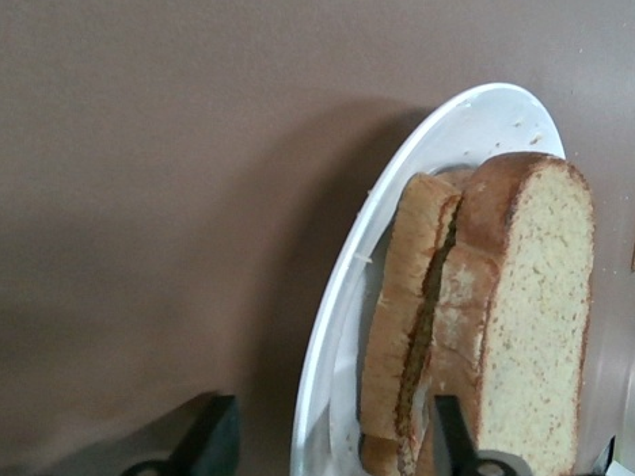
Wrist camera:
From the camera, how far is the top slice at <533, 297> in centimeters? Round it. Leave out the unit.
18

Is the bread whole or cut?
The bread has been cut into thick slices.

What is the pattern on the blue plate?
The plate is not blue; it is plain white.

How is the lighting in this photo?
Dim and uneven, with soft shadows.

Calculate the distance from the surface at <386, 179> to the surface at <126, 323>. In centimeters, please. Round it. Leave out the unit.
8

Of the surface at <311, 304> and the surface at <400, 157>, which is a longer way from the camera?
surface at <311, 304>

